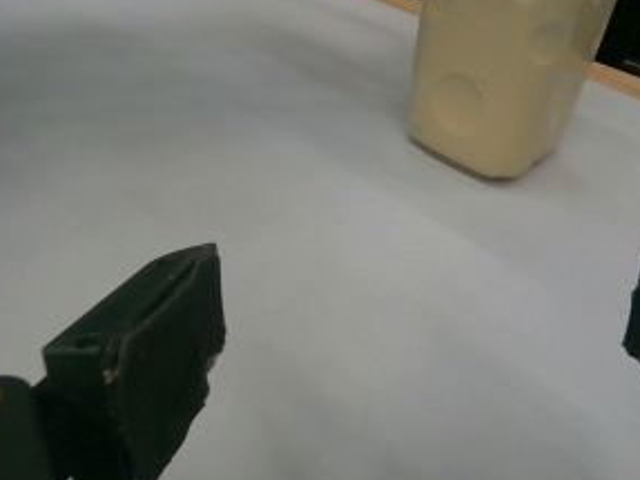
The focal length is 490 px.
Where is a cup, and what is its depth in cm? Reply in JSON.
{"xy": [507, 70], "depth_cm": 23.3}
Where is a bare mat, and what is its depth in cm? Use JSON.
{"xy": [241, 144], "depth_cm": 29.2}
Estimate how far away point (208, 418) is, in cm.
16.9
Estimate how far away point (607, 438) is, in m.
0.174
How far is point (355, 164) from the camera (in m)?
0.286
